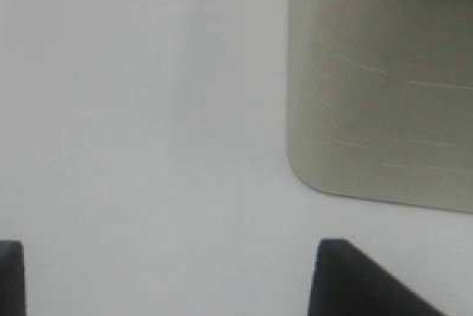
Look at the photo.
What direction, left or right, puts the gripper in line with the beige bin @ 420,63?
right
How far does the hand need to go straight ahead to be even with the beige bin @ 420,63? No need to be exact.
~0.20 metres
